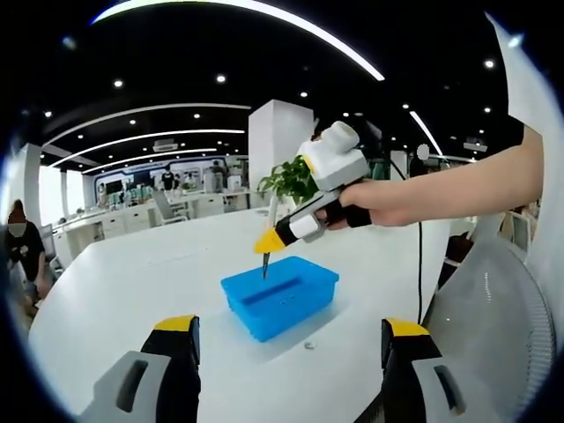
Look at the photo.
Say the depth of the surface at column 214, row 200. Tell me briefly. The surface at column 214, row 200 sits about 2568 millimeters away.
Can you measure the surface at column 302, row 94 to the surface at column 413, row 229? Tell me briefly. The distance is about 3182 millimeters.
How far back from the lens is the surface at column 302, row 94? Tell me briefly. Roughly 2725 millimeters.
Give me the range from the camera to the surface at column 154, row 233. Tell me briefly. It's roughly 755 millimeters from the lens.
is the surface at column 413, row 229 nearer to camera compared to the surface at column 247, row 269 no
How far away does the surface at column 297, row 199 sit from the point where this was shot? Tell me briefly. 757 millimeters from the camera.
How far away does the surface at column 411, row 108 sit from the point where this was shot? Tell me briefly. I'd say 2499 millimeters.
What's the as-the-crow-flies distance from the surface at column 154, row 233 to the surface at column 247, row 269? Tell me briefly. roughly 670 millimeters
